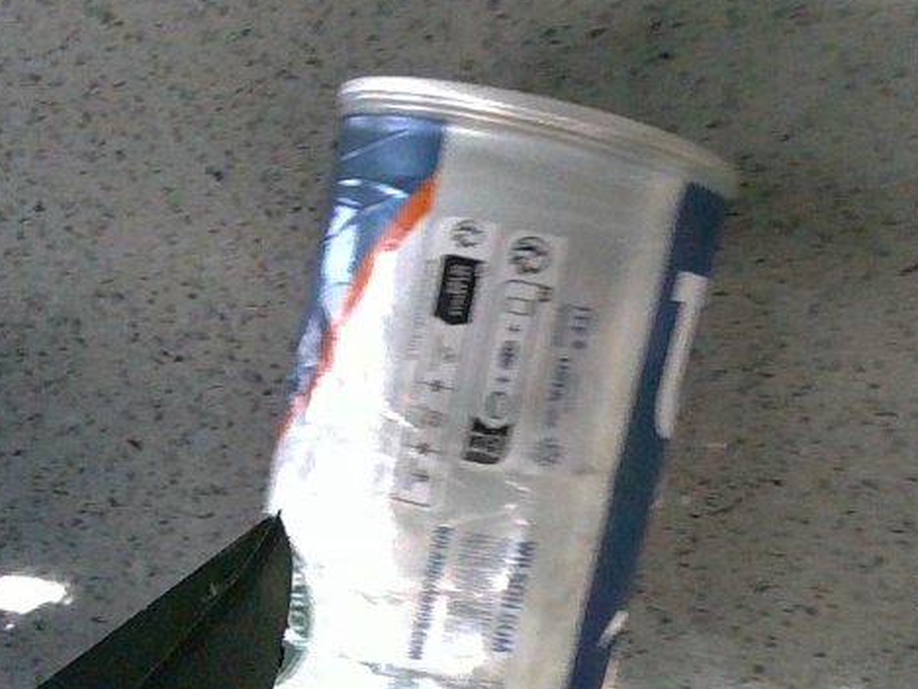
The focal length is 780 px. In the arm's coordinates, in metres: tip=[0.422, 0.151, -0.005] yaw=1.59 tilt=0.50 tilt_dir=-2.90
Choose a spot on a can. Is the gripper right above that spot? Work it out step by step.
Can: pixel (511, 275)
Where the gripper would land: (604, 501)
Error right in the image ≈ -0.015 m
Error up in the image ≈ 0.036 m
Image right, in the arm's axes = (cos(yaw), sin(yaw)) = (cos(1.59), sin(1.59)) = (-0.019, 1.000)
Image up, in the arm's axes = (-sin(yaw), cos(yaw)) = (-1.000, -0.019)
Move = error right · image right + error up · image up = -0.015 · (-0.019, 1.000) + 0.036 · (-1.000, -0.019) = (-0.036, -0.016) m
Goal = tip + move = (0.422, 0.151) + (-0.036, -0.016) = (0.386, 0.135) m
Distance to move = √((-0.036)² + (-0.016)²) = 0.039 m
Lined up (within 0.02 m)? 0.039 ≥ 0.02, so no
